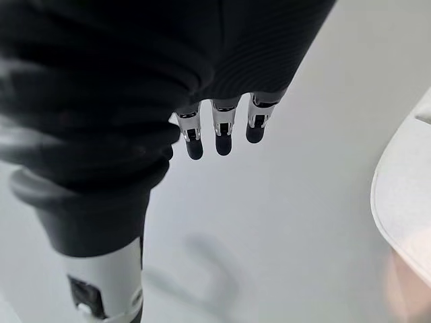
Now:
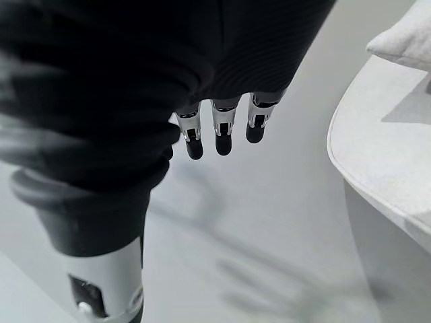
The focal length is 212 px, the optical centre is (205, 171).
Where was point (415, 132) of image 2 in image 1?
out of view
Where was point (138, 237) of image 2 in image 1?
on the gripper
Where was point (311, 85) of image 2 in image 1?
[335, 151]
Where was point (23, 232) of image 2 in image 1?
[25, 284]
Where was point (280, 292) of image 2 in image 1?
out of view
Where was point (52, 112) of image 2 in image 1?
on the gripper
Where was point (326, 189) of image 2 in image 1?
[360, 264]
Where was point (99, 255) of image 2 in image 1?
on the gripper
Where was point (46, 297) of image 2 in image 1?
out of view
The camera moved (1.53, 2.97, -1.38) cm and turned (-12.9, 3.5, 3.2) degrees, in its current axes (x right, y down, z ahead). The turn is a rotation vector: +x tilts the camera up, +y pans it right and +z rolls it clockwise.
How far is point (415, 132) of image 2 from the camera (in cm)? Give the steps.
Same point in image 1: out of view, so can't triangulate
Estimated depth ≈ 31.0 cm
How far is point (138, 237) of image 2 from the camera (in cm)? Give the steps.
Same point in image 1: it moves with the camera, so can't triangulate
Estimated depth ≈ 7.3 cm
